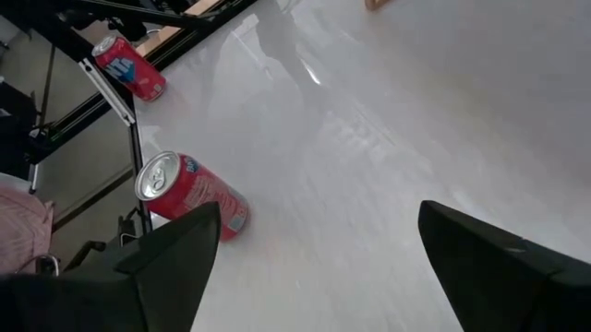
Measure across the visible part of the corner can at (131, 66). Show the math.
True size ~ 6.3 cm
Endpoints: (117, 80), (142, 56)
Size in pixels = sqrt((142 - 117)**2 + (80 - 56)**2) = 35 px
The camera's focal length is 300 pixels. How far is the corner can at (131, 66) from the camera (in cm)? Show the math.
Depth = focal length * true size / size in pixels = 300 * 6.3 / 35 = 54.0 cm
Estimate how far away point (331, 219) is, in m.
0.33
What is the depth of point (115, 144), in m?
0.60
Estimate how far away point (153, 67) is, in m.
0.60
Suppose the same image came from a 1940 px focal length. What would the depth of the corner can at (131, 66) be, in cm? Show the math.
Depth = focal length * true size / size in pixels = 1940 * 6.3 / 35 = 349.2 cm
